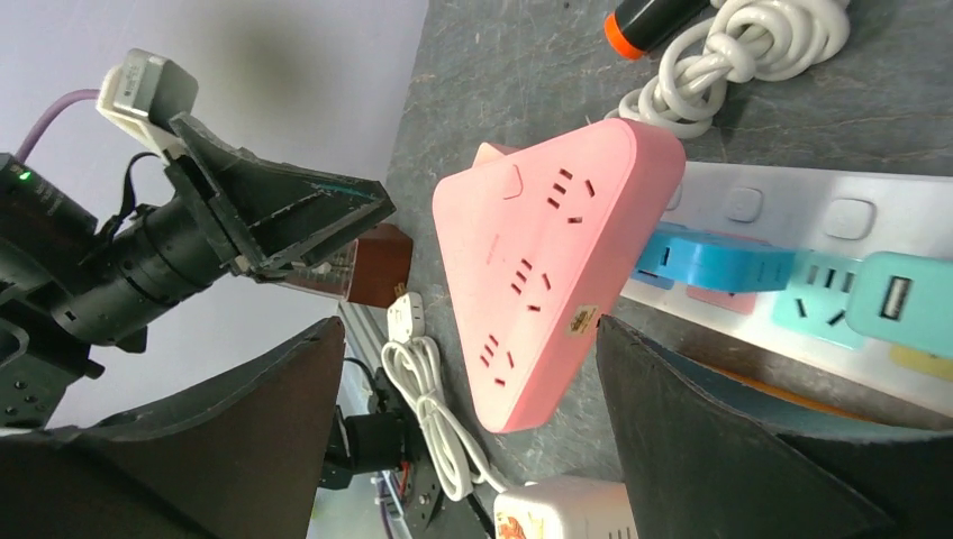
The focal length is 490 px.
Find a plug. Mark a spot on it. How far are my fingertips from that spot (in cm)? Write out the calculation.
Where the fingertips would meet: pixel (470, 327), depth ≈ 14.9 cm
Plug: pixel (901, 297), depth ≈ 13.6 cm
Ahead = object depth − fingertip depth = 13.6 − 14.9 = -1.3 cm
Right of the fingertips ≈ 12.2 cm
Down from the fingertips ≈ -1.0 cm
Distance = √(ahead² + right² + down²) = √((-1.3)² + 12.2² + (-1.0)²) = 12.3 cm
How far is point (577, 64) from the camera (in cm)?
36.3
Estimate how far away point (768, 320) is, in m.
0.208
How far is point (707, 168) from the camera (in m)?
0.237
